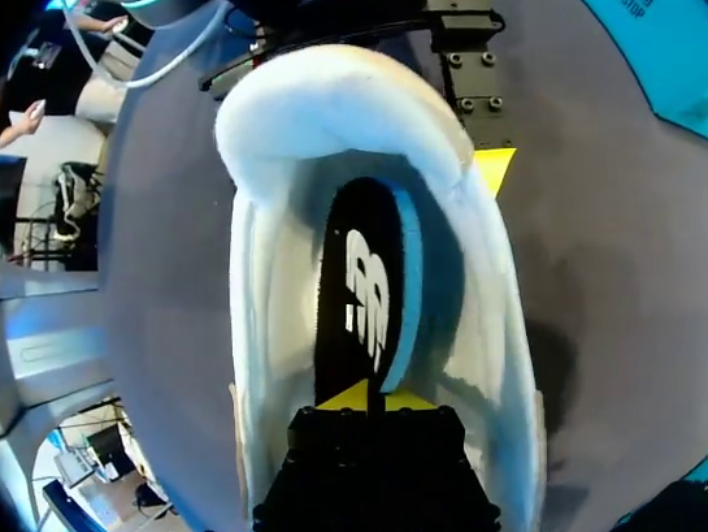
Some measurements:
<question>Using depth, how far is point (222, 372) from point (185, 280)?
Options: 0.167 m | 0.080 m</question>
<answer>0.080 m</answer>
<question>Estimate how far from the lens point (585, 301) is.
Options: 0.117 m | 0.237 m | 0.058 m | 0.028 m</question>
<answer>0.117 m</answer>
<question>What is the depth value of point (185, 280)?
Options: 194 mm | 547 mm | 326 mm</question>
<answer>194 mm</answer>
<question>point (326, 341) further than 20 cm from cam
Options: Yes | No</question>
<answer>No</answer>
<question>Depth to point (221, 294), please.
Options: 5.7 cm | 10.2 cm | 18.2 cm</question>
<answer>18.2 cm</answer>
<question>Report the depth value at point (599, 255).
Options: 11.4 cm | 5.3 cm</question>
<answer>11.4 cm</answer>
